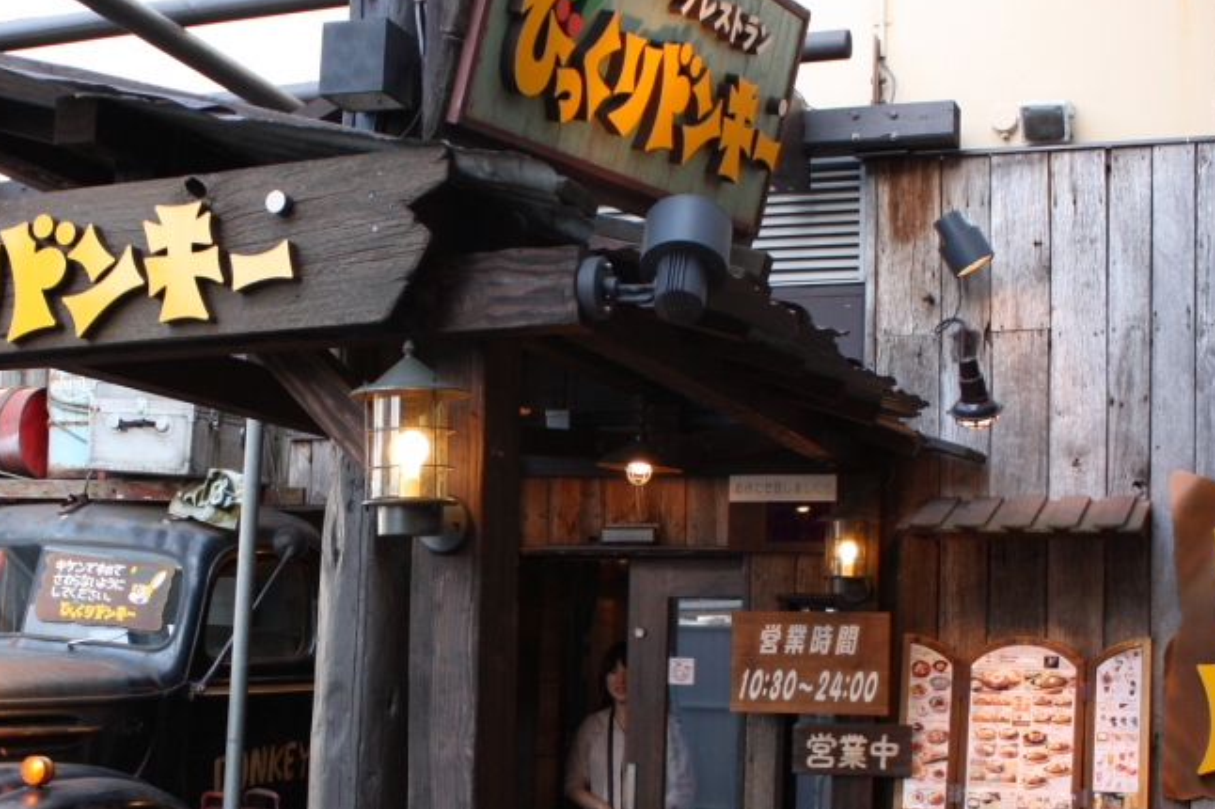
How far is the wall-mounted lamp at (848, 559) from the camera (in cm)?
637.5
